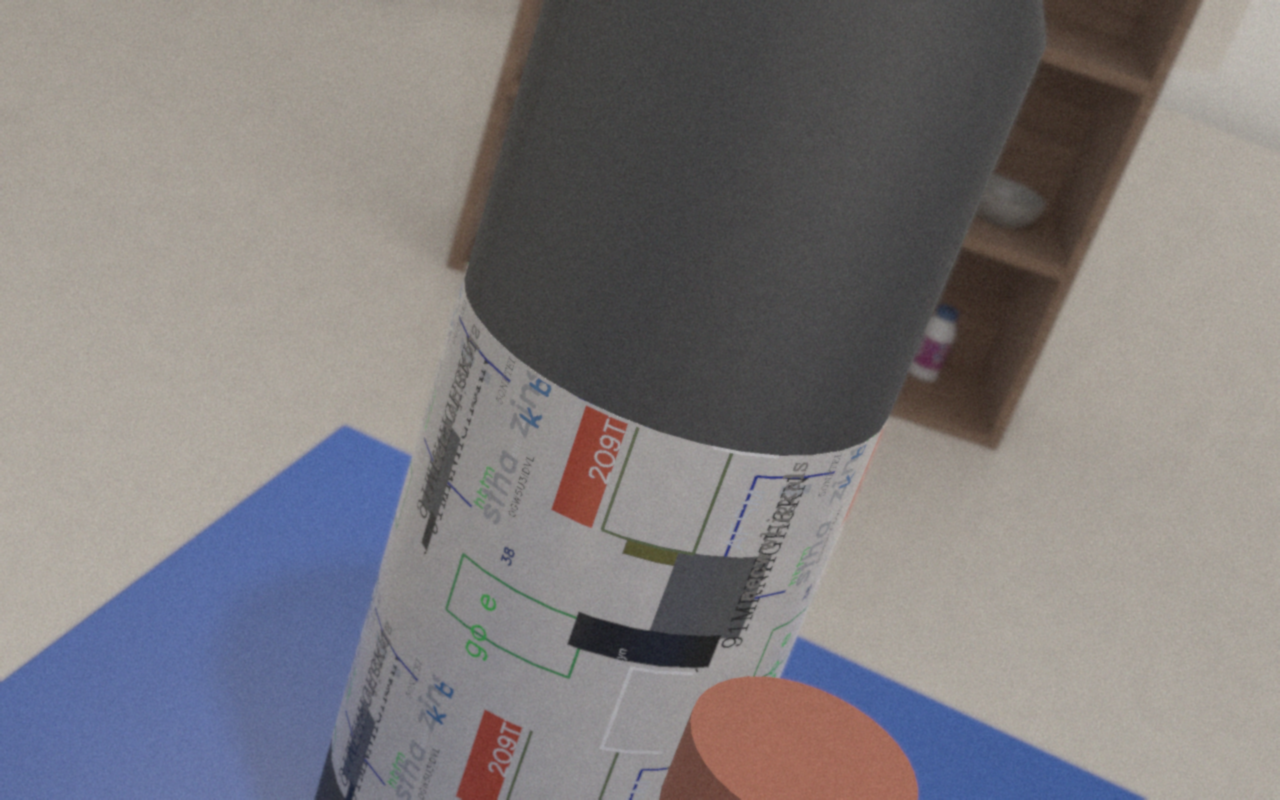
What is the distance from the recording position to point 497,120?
2253 mm

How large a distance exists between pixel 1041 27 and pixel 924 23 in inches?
1.38

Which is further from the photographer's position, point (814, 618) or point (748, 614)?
point (814, 618)

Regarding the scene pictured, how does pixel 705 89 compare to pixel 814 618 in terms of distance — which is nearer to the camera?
pixel 705 89

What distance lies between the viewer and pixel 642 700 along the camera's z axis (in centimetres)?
33.8

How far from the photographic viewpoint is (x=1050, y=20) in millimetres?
2289

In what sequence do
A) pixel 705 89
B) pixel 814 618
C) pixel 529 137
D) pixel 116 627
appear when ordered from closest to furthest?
1. pixel 705 89
2. pixel 529 137
3. pixel 116 627
4. pixel 814 618

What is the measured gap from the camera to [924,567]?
202.9cm

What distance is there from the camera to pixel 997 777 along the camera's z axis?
0.53 metres

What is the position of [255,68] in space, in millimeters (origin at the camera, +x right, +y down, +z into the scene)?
(-604, -521, 2783)

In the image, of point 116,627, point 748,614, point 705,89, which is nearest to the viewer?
point 705,89

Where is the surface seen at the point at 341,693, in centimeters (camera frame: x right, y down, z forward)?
(-7.9, 7.8, 46.9)

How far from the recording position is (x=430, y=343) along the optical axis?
214.2 cm

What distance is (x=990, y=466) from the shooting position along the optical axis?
232.2cm

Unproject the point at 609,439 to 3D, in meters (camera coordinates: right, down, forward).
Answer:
(-0.005, 0.007, 0.312)

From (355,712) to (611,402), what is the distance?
105 mm

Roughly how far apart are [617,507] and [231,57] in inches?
103.06

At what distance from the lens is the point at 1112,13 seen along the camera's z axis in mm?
2326

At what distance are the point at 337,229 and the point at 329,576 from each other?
1.88 m

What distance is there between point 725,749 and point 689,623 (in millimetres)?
114

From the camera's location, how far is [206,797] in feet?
1.38

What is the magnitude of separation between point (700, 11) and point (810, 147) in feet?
0.09
